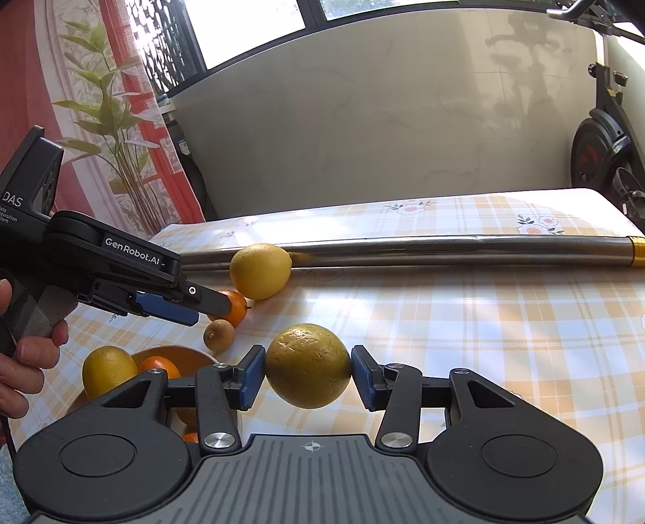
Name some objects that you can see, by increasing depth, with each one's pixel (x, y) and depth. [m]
1. metal pole: [566, 250]; 0.198 m
2. brown bowl: [188, 360]; 0.227 m
3. small brown round fruit: [219, 335]; 0.246 m

